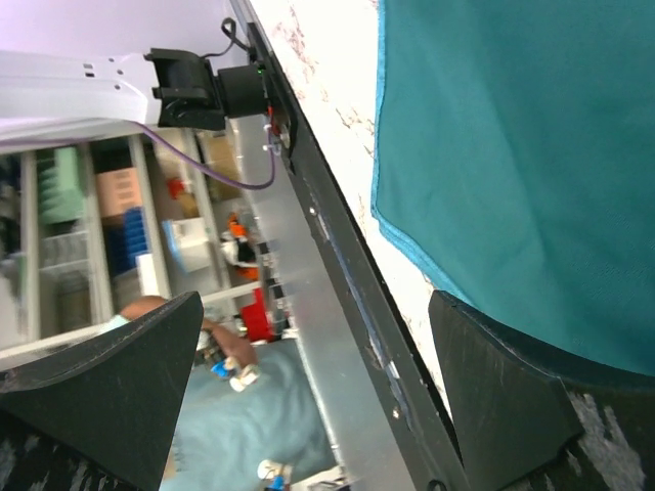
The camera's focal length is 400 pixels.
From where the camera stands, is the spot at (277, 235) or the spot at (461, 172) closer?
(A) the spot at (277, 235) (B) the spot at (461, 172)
B

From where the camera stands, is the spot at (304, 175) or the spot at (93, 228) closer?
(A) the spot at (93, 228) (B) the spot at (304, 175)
B

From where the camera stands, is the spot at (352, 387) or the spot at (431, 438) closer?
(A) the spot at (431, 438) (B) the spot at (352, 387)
A

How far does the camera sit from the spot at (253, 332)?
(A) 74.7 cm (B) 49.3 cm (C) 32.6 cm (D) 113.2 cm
D

